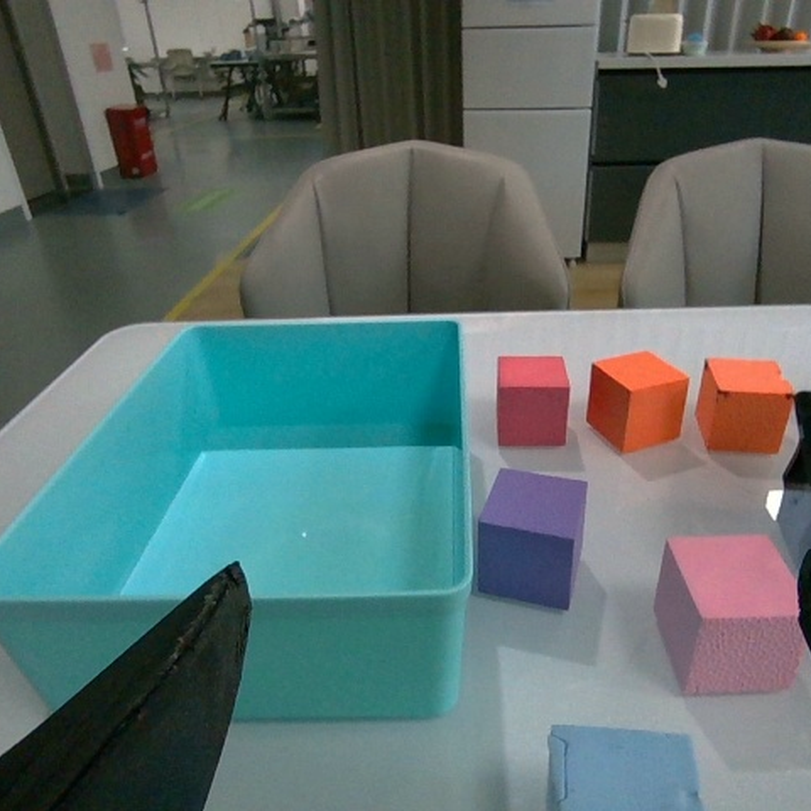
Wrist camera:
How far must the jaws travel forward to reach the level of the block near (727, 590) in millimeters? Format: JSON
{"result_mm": 178}

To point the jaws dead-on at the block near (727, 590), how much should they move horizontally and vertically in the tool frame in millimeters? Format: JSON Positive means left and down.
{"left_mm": -138, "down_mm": 183}

